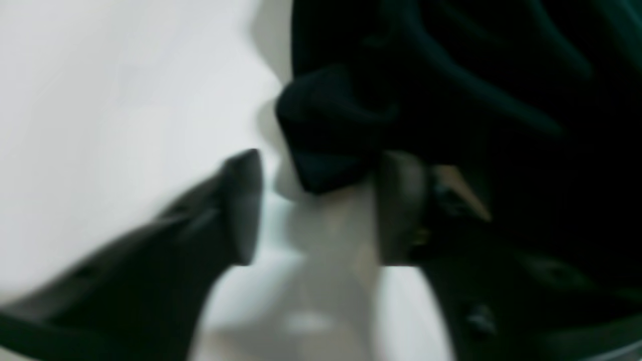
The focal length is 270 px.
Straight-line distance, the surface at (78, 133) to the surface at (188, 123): 5 centimeters.
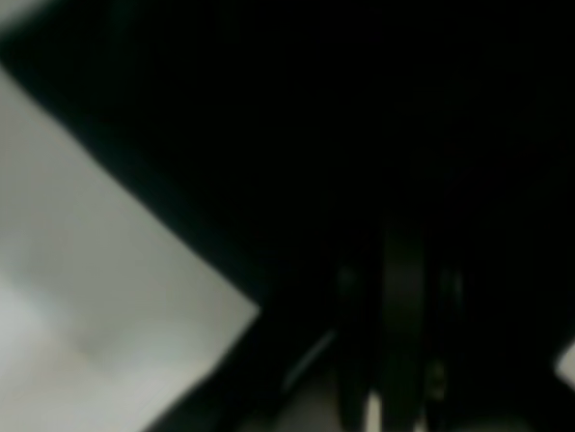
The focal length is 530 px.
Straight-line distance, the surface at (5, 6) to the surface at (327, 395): 12 centimeters.
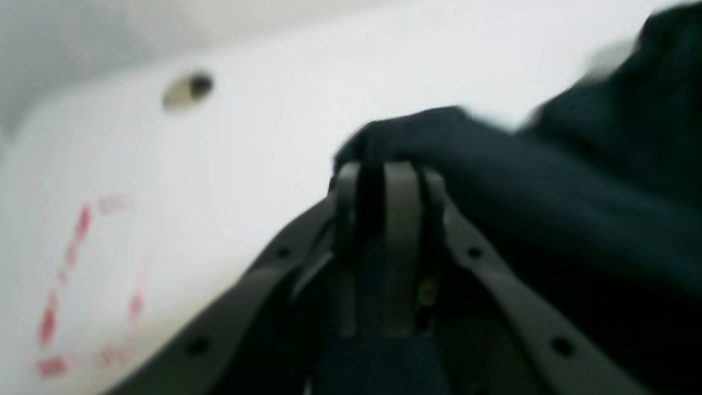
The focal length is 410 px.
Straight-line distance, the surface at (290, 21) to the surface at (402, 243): 53 centimeters.
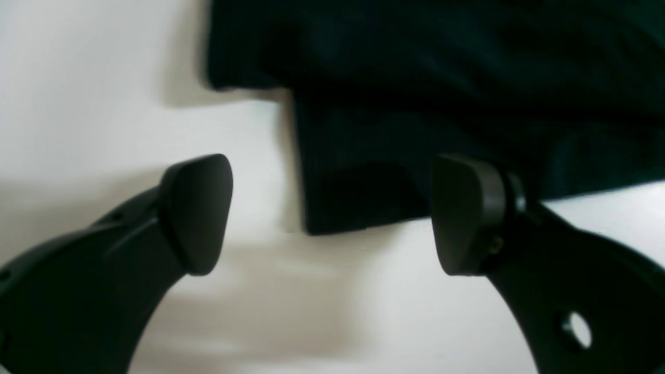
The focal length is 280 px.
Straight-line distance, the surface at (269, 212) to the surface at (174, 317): 8 centimeters.
